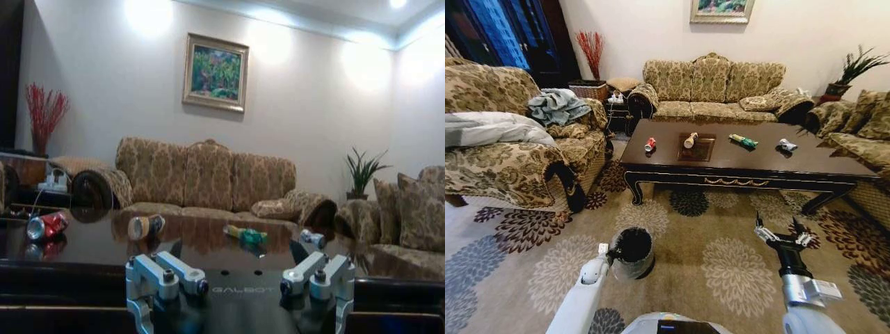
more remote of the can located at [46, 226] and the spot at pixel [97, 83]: The spot at pixel [97, 83].
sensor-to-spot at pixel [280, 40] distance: 3.0 m.
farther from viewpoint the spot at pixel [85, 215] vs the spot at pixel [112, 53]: The spot at pixel [112, 53].
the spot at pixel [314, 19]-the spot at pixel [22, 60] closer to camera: The spot at pixel [22, 60].
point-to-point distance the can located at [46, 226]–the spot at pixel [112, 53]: 2.4 m.
